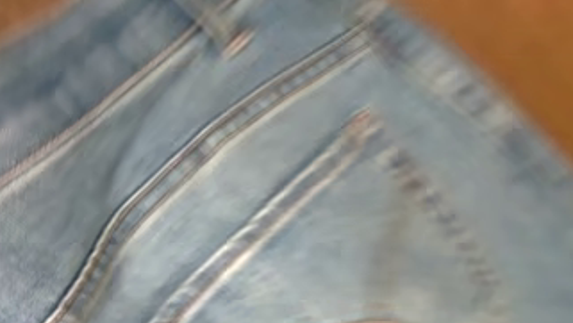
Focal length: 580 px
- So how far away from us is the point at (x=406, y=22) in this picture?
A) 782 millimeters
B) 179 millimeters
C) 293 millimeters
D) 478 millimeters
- C
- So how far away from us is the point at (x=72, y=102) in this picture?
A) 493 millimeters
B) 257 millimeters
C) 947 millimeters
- B
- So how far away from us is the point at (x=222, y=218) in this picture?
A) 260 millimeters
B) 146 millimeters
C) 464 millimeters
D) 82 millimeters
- A
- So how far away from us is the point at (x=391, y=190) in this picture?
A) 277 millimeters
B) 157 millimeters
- A
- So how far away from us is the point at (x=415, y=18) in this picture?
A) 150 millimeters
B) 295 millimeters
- B
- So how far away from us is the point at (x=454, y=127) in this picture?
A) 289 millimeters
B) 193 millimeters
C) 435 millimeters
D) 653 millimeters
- A
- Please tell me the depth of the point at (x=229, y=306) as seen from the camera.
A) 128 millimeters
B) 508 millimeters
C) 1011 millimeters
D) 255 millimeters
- D
